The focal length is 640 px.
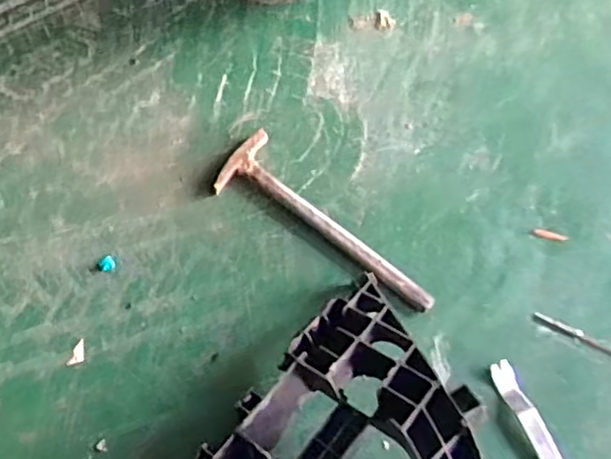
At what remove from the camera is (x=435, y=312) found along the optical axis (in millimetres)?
787

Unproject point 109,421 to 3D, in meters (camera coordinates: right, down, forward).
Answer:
(-0.219, 0.214, 0.708)

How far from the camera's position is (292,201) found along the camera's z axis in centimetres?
80.4

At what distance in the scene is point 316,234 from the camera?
802 millimetres

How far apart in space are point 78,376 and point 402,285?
39.2cm

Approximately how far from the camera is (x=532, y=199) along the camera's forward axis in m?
0.855

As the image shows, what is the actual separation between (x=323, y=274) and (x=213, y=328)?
149 millimetres

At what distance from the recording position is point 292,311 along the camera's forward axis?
0.753 metres

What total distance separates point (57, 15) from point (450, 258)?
2.052 feet

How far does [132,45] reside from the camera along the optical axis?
87.0 cm

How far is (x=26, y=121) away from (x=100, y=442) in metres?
0.418

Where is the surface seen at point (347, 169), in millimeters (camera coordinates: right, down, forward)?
(53, -77, 839)

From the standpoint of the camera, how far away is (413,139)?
0.870m

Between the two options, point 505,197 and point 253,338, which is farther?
point 505,197

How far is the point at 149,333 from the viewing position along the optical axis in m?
0.745

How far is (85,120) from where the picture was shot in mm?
819

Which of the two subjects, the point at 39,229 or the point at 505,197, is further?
the point at 505,197

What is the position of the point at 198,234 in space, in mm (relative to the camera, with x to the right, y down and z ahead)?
(-133, 6, 793)

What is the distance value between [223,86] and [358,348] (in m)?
0.406

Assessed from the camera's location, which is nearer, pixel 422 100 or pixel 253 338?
pixel 253 338

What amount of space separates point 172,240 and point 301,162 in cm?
19.8
